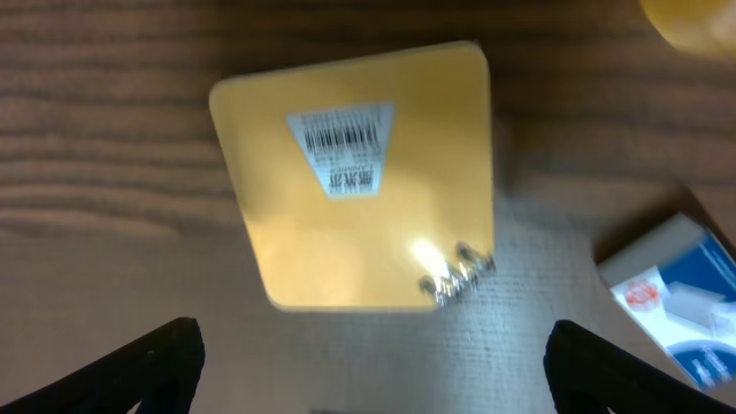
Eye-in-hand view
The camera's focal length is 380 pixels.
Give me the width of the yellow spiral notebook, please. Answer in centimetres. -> 8.0
